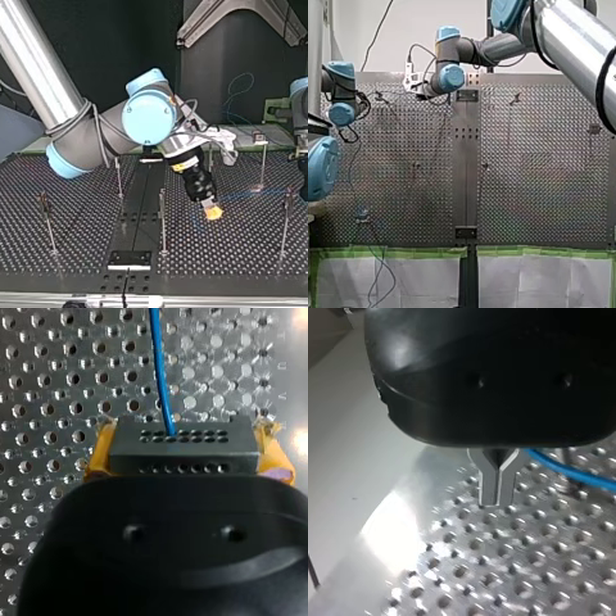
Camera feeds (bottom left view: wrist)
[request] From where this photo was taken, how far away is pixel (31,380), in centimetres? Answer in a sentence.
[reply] Pixel (31,380) has a depth from the camera of 27.2 centimetres.
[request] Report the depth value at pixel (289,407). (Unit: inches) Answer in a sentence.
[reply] The z-distance from the camera to pixel (289,407) is 10.3 inches.
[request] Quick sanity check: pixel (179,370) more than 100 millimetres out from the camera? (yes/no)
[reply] yes
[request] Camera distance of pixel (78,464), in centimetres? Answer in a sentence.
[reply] The distance between the lens and pixel (78,464) is 27.9 centimetres.
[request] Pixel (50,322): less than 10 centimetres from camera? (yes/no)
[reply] no
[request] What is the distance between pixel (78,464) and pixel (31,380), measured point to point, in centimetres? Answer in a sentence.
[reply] The estimated distance from pixel (31,380) to pixel (78,464) is 6.6 centimetres.
